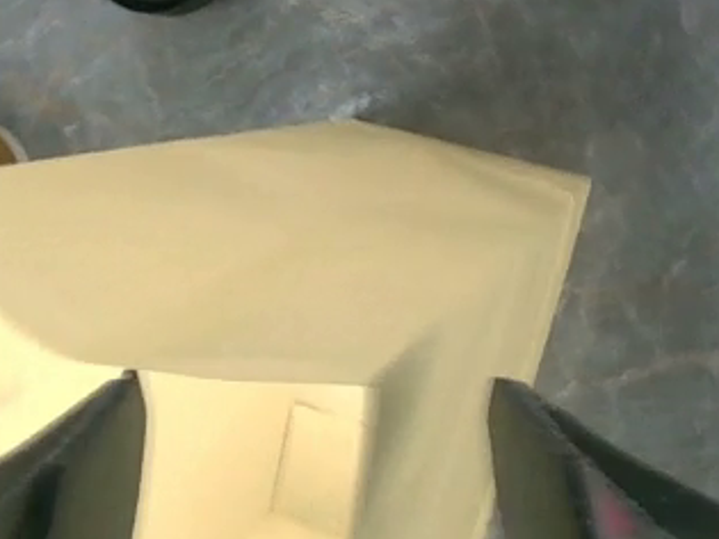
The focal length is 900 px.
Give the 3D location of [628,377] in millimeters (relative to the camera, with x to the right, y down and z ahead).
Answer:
(115, 47, 387)

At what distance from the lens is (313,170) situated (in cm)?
28.1

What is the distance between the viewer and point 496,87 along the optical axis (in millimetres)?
382

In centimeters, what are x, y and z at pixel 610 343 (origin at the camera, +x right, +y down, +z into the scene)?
(10.7, 3.2, 38.7)

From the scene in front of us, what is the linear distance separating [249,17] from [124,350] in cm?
30.0

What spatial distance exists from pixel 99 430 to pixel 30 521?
28 millimetres

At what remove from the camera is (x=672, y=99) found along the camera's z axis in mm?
358

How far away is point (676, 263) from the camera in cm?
37.0

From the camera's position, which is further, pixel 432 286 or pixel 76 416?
pixel 432 286

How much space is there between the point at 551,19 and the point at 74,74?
0.800 ft

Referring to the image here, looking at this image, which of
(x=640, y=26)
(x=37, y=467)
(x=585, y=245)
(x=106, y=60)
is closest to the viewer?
(x=37, y=467)

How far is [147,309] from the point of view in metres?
0.160

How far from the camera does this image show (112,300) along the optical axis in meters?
0.162

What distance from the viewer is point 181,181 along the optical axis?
0.759 ft

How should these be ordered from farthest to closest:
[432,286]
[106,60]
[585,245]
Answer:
[106,60] → [585,245] → [432,286]

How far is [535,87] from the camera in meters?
0.376

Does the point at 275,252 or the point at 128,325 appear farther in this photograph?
the point at 275,252

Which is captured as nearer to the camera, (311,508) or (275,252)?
(275,252)

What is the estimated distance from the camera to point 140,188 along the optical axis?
21.9cm

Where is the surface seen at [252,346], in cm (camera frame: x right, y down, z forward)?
(-1.8, 1.3, 15.2)

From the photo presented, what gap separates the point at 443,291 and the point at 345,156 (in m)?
0.131

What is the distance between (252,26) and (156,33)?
0.053 metres

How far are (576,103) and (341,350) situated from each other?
0.250 m
